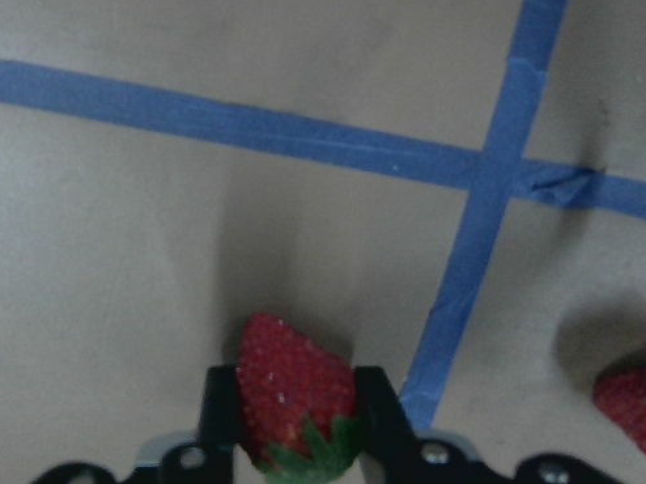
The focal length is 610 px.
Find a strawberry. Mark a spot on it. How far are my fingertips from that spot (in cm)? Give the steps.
Where the fingertips would meet: pixel (294, 405), depth: about 16.0 cm
Strawberry: pixel (301, 440), depth: about 13.0 cm
Ahead = object depth - fingertip depth = 13.0 - 16.0 = -3.0 cm
Right of the fingertips: about -0.1 cm
Down from the fingertips: about -0.4 cm
Distance = sqrt(ahead^2 + right^2 + down^2) = sqrt((-3.0)^2 + (-0.1)^2 + (-0.4)^2) = 3.0 cm
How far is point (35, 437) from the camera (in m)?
0.16
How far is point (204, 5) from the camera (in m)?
0.13
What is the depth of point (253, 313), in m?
0.15
